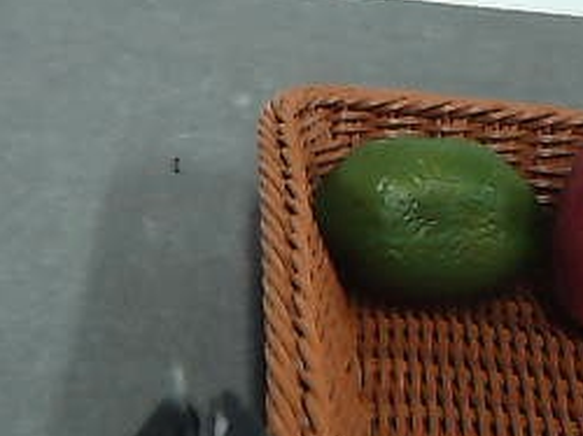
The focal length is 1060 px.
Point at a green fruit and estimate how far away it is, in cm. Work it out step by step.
Pixel: (425, 215)
Endpoints: (427, 138), (427, 297)
Span in pixels = 297 - 138 = 159 px
Real span: about 5.5 cm
Depth = focal length * real span / span in pixels = 1060 * 5.5 / 159 = 36.7 cm
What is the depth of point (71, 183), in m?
0.456
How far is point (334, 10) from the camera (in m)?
0.703
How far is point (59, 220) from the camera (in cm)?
42.6
